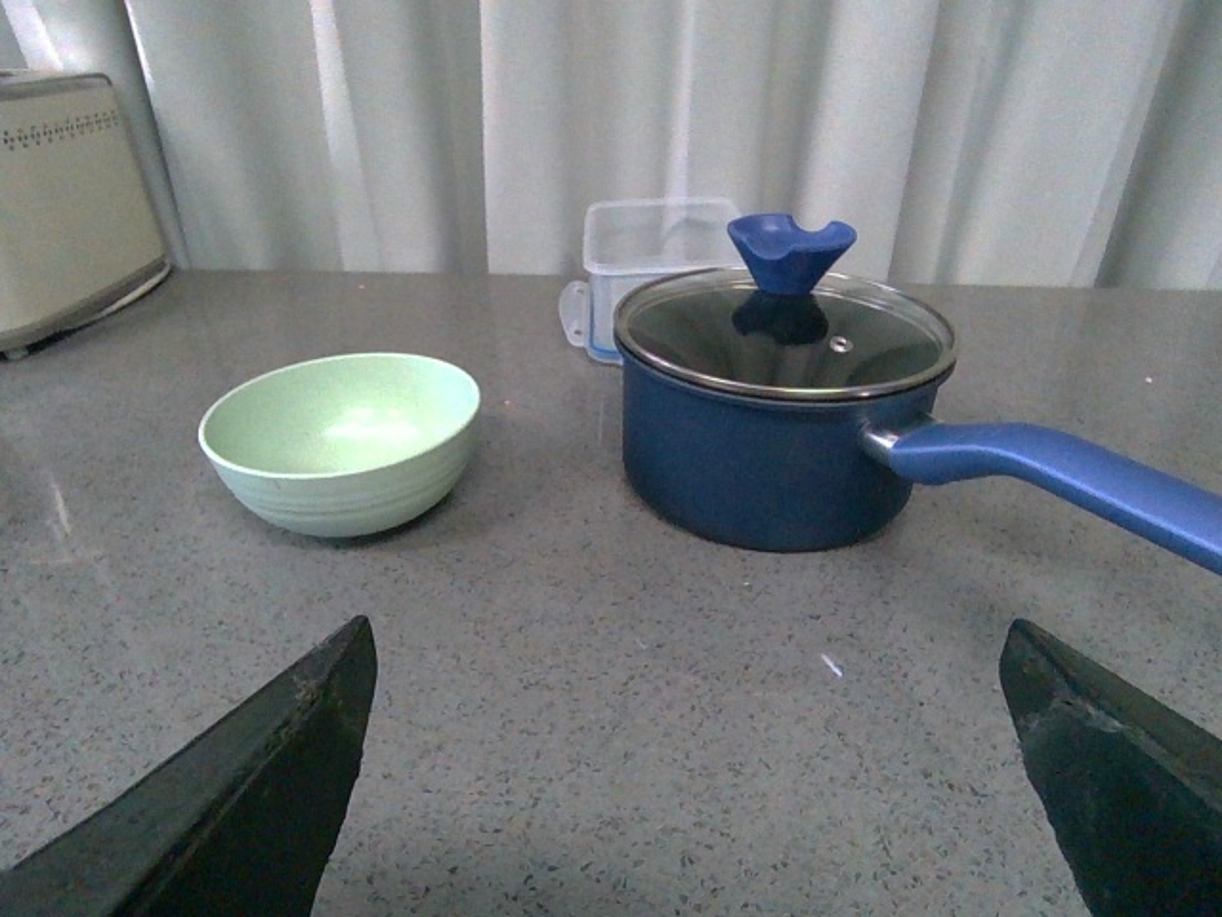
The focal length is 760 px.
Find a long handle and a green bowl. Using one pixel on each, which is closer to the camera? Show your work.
Long handle: pixel (1062, 480), depth ≈ 25.9 cm
Green bowl: pixel (340, 440), depth ≈ 43.3 cm
Depths: 25.9 < 43.3
Closer: long handle
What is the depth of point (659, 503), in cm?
39.0
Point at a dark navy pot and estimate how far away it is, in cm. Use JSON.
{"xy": [787, 409], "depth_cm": 32.0}
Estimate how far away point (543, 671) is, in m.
0.303
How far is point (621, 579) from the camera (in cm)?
35.2
